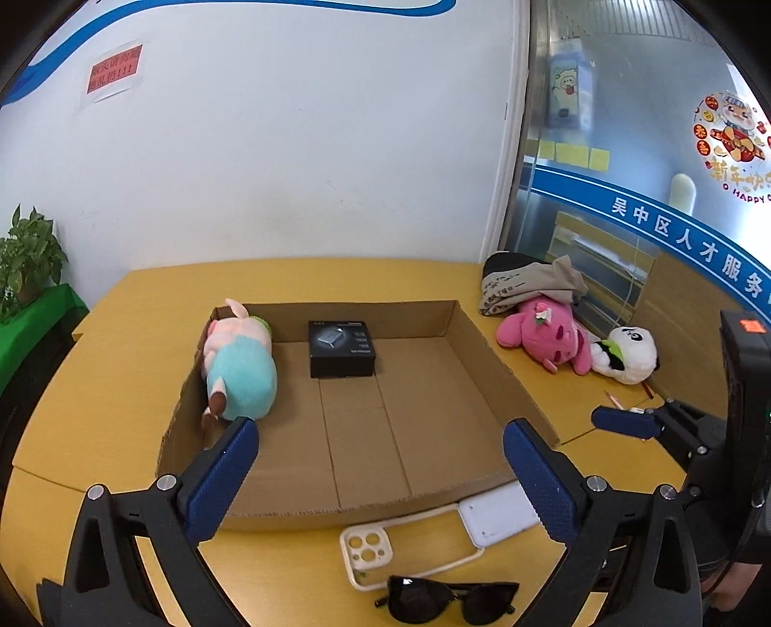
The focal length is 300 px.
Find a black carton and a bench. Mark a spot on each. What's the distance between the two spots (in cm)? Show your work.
Black carton: at (342, 348), depth ≈ 45.1 cm
Bench: at (602, 458), depth ≈ 35.6 cm
Offset across the image ≈ 46.5 cm
Depth offset = 45.1 − 35.6 = 9.5 cm
Straight-line distance = √(offset across the image² + depth offset²) = √(46.5² + 9.5²) = 47.5 cm
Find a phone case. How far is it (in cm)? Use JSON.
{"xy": [366, 552], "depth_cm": 24.4}
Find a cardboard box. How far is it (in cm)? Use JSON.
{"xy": [366, 492], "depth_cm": 30.2}
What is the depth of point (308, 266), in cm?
86.0
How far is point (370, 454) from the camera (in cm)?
35.1
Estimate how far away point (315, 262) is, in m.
0.904
